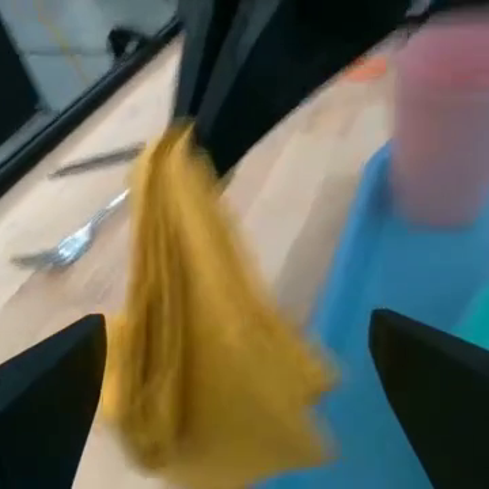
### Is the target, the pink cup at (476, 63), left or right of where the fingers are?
right

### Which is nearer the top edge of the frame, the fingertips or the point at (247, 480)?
the fingertips

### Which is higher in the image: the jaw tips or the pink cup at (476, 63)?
the pink cup at (476, 63)

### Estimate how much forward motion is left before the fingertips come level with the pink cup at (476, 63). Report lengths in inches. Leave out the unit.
7.5

